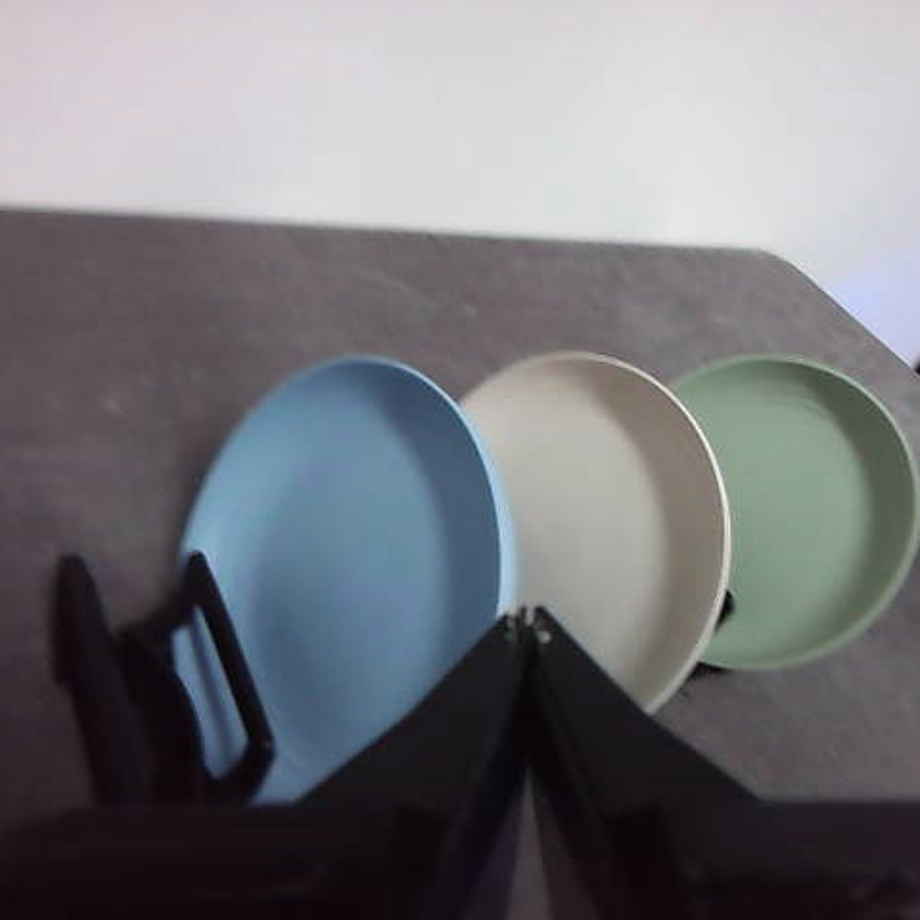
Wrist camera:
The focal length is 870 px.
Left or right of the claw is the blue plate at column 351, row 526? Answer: Left, as far as I can tell.
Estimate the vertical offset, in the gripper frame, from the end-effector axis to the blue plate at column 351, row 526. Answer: It's 97 mm down in the gripper's frame.
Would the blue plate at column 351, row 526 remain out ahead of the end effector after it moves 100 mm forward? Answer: yes
